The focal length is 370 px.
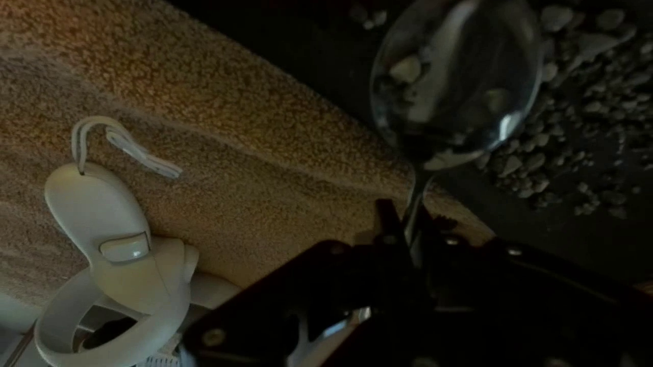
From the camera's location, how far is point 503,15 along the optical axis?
109mm

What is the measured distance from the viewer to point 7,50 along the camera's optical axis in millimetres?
166

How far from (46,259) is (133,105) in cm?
22.9

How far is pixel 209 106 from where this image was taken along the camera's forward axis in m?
0.174

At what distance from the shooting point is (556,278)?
10.7 centimetres

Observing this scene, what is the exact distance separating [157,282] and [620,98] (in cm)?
26.6

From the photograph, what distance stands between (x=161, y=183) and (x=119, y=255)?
6.3 cm

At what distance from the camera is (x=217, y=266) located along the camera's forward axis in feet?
0.945

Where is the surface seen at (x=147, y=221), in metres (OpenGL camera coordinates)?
(-0.123, -0.025, -0.252)

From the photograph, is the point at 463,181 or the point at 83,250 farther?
the point at 83,250

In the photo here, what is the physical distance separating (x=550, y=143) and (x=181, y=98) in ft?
0.541

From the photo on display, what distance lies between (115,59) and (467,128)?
148mm

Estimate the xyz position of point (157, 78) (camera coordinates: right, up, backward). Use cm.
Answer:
(-7.6, 4.7, -16.7)

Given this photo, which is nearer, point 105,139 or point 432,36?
point 432,36

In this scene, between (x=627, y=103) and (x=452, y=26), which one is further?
(x=627, y=103)

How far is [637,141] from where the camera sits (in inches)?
5.97

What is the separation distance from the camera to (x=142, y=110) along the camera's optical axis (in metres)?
0.181

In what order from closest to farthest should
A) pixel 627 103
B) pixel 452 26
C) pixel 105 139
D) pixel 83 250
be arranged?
1. pixel 452 26
2. pixel 627 103
3. pixel 105 139
4. pixel 83 250

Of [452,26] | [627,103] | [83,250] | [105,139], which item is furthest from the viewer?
[83,250]

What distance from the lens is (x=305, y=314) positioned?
0.104 m

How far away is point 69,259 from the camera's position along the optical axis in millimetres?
312

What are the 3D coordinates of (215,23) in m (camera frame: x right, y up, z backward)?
(-0.043, 0.060, -0.140)
